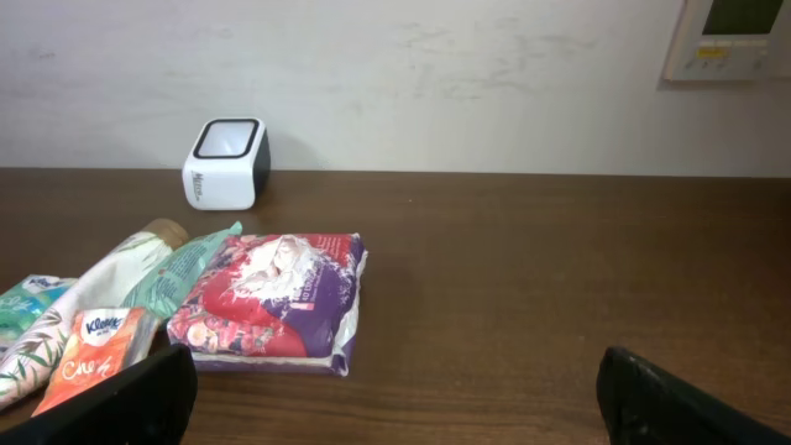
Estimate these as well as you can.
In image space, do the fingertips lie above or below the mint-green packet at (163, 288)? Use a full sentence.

In the picture, the fingertips are below the mint-green packet at (163, 288).

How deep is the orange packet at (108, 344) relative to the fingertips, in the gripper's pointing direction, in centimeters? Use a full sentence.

Moving straight along its axis, the tool tip reaches the level of the orange packet at (108, 344) after 13.4 centimeters.

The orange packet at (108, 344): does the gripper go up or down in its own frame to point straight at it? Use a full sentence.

In the tool frame, the vertical direction toward the orange packet at (108, 344) is down.

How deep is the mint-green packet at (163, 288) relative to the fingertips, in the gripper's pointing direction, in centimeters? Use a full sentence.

Moving straight along its axis, the tool tip reaches the level of the mint-green packet at (163, 288) after 18.5 centimeters.

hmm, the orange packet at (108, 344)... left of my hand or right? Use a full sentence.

From the hand's current position, the orange packet at (108, 344) is to the left.

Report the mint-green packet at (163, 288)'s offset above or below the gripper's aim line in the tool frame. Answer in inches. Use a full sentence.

The up/down move of the end effector in its own frame that lines it up with the mint-green packet at (163, 288) is 4.1 inches down.

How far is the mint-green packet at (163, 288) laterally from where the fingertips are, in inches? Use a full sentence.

The lateral shift required before the jaws line up with the mint-green packet at (163, 288) is 7.0 inches to the left.

